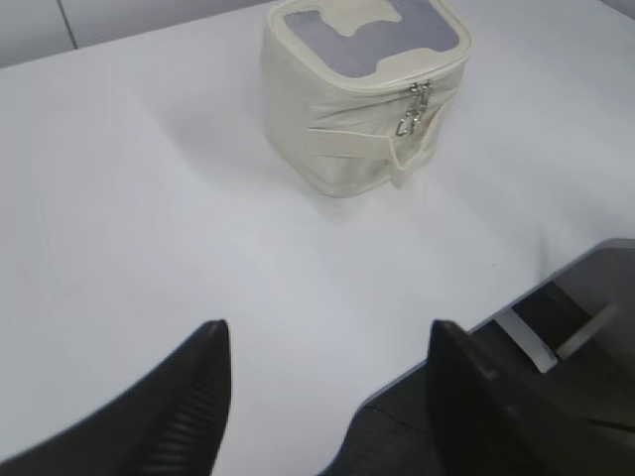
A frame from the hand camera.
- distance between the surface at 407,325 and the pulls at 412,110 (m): 0.187
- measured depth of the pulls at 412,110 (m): 0.432
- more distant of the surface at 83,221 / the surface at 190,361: surface at 83,221
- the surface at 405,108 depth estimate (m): 0.430
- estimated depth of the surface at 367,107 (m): 0.404
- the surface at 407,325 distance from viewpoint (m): 0.406
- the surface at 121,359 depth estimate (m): 0.372
